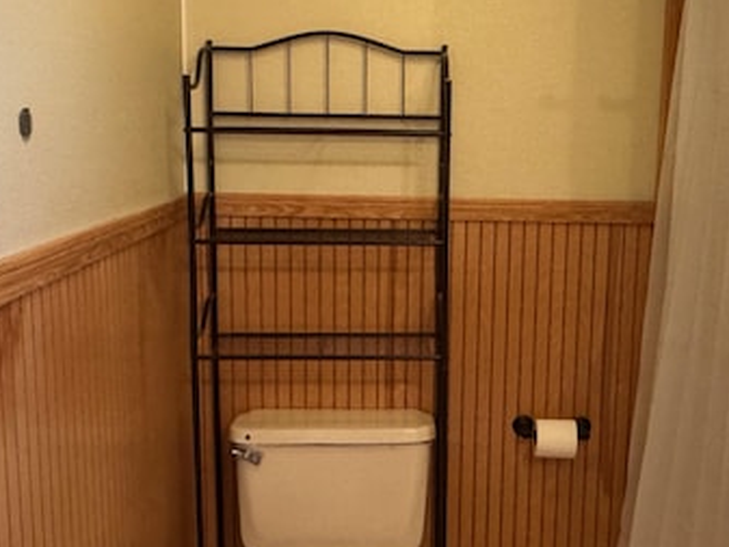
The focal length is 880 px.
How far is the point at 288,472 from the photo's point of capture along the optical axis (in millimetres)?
2213

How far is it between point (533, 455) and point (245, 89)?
1.22 meters

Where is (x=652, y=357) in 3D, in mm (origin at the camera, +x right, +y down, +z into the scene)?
(716, 210, 2114)

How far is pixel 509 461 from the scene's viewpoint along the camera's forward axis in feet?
7.75

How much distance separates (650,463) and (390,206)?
0.90m

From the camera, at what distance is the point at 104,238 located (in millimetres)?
1634

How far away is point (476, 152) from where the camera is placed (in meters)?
2.24

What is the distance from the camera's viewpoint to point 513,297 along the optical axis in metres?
2.29

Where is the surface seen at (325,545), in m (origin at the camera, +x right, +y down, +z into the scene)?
(-0.09, 0.69, 2.25)

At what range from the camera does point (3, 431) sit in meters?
1.26

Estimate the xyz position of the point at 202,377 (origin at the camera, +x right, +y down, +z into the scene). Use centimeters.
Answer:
(-41, 27, 235)

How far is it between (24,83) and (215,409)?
117 cm

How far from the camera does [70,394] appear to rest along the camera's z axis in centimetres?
150

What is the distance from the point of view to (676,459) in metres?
1.91

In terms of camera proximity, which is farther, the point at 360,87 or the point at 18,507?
the point at 360,87

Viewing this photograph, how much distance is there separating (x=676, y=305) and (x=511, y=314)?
0.49 m

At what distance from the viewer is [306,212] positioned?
7.47 feet

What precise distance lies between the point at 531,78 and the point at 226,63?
0.77 m

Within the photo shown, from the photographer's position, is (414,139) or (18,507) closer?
(18,507)

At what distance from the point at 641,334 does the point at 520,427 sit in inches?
16.1
